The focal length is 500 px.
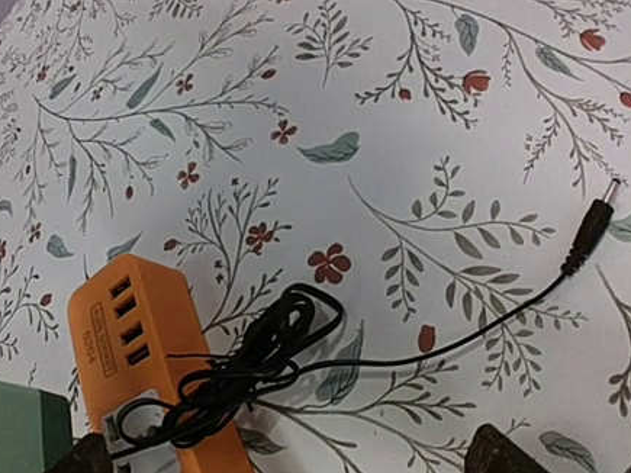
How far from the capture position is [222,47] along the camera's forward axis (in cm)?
26.2

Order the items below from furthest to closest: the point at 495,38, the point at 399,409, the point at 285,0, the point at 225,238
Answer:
the point at 285,0, the point at 225,238, the point at 495,38, the point at 399,409

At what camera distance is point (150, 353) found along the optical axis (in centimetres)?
17.3

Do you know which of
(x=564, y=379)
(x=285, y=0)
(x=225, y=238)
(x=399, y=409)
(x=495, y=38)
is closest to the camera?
(x=564, y=379)

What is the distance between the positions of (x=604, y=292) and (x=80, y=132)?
0.308m

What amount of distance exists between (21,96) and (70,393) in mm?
282

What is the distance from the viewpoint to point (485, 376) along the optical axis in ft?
0.499

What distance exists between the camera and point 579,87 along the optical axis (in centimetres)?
16.6

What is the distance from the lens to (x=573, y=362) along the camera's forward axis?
0.461 feet

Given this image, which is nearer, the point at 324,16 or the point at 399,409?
the point at 399,409

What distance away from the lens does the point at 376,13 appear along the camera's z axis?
22.0 centimetres

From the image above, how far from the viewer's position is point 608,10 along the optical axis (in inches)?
6.59

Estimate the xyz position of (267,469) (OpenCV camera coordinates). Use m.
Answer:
(-0.017, 0.088, 0.173)

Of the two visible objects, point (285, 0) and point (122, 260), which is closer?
point (122, 260)

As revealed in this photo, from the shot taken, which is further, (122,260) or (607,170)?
(122,260)

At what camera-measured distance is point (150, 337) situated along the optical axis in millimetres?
176

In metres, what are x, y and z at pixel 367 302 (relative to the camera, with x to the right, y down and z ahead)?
(0.019, 0.024, 0.178)

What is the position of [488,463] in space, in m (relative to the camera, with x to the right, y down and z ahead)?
(0.034, 0.044, 0.086)

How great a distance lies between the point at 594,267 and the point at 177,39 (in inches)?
10.32

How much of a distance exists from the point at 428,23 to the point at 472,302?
0.125 m

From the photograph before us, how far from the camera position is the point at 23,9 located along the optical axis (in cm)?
46.0

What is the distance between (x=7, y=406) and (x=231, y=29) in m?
0.225

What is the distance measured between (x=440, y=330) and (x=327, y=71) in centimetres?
12.8
